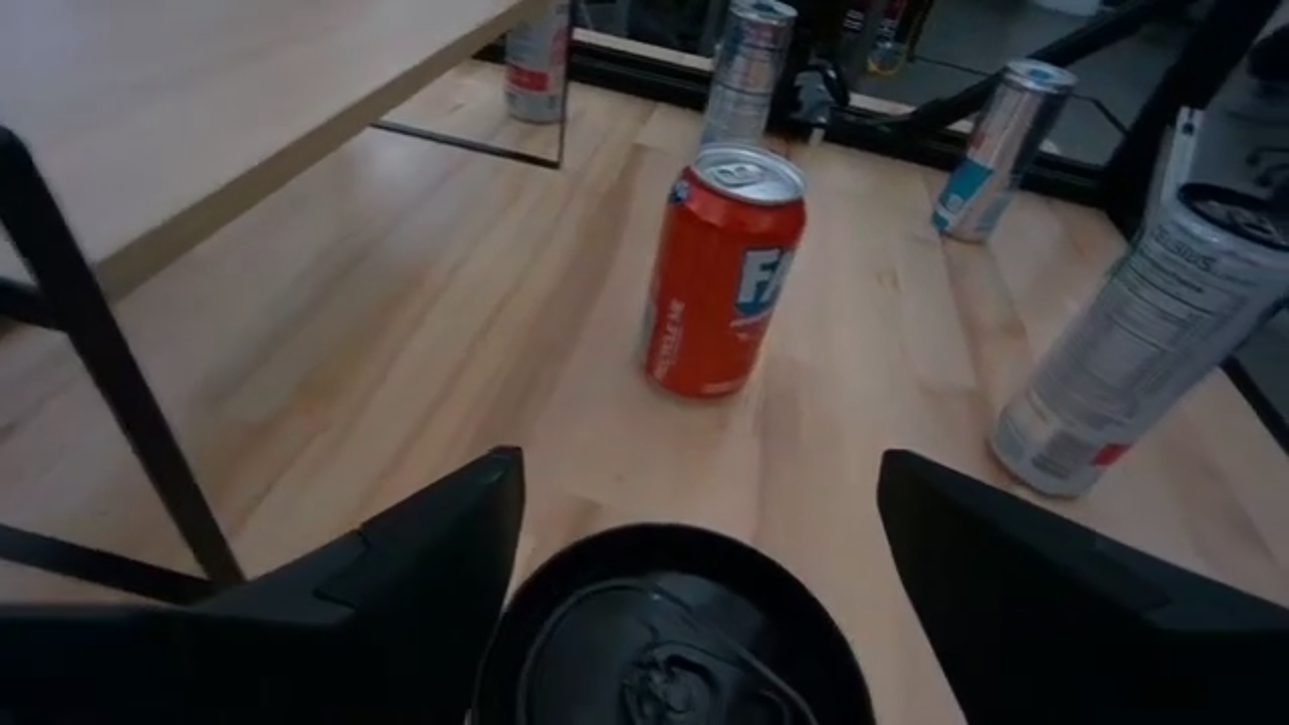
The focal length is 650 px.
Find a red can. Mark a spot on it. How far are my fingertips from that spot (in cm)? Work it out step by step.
Where the fingertips would meet: at (709, 482), depth: about 11.0 cm
Red can: at (736, 202), depth: about 28.1 cm
Ahead = object depth - fingertip depth = 28.1 - 11.0 = 17.1 cm
Right of the fingertips: about 2.8 cm
Down from the fingertips: about -9.1 cm
Straight-line distance = sqrt(ahead^2 + right^2 + down^2) = sqrt(17.1^2 + 2.8^2 + (-9.1)^2) = 19.6 cm
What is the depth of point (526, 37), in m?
0.54
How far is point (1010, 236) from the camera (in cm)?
58.5
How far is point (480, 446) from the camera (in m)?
0.31
